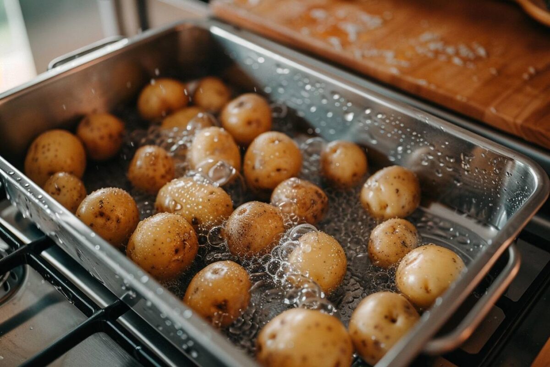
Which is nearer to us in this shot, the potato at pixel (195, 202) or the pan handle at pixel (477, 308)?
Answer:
the pan handle
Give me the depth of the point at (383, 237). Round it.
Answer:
62 centimeters
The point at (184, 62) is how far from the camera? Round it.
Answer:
81 centimeters
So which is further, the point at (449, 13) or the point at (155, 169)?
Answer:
the point at (449, 13)
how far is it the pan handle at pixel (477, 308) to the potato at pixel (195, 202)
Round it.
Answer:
24 centimeters
